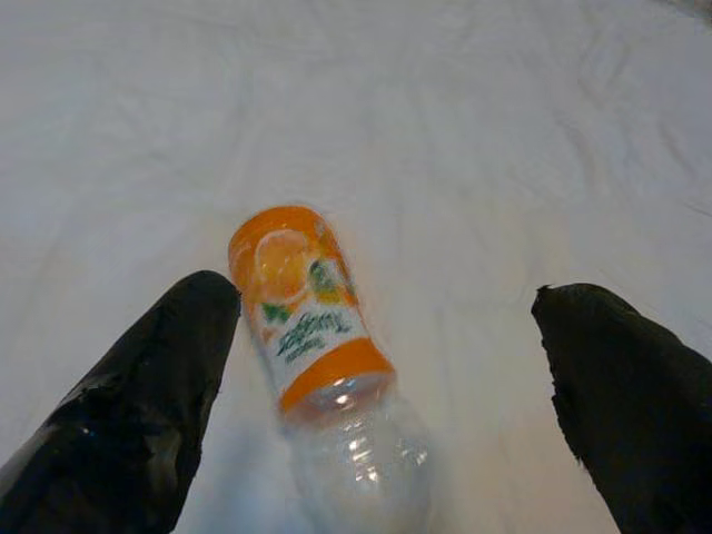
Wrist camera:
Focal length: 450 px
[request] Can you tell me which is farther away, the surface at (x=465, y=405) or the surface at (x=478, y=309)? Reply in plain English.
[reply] Of the pair the surface at (x=465, y=405) and the surface at (x=478, y=309), the one farther out is the surface at (x=478, y=309).
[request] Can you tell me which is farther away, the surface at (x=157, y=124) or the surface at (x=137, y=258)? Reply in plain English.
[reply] Of the pair the surface at (x=157, y=124) and the surface at (x=137, y=258), the one farther out is the surface at (x=157, y=124).
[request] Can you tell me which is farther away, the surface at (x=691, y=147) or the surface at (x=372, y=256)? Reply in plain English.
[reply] Of the pair the surface at (x=691, y=147) and the surface at (x=372, y=256), the one farther out is the surface at (x=691, y=147).
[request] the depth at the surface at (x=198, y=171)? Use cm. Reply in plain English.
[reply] The z-distance from the camera to the surface at (x=198, y=171) is 29.6 centimeters.
